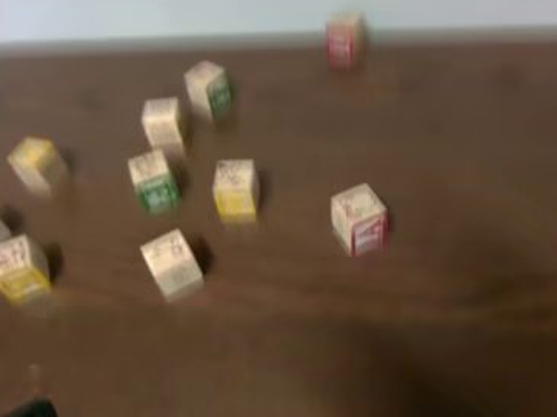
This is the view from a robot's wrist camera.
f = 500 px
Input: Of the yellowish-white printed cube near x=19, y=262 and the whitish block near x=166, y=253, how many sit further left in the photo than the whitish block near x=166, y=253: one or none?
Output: one
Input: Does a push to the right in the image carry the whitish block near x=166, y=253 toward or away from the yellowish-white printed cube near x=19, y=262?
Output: away from
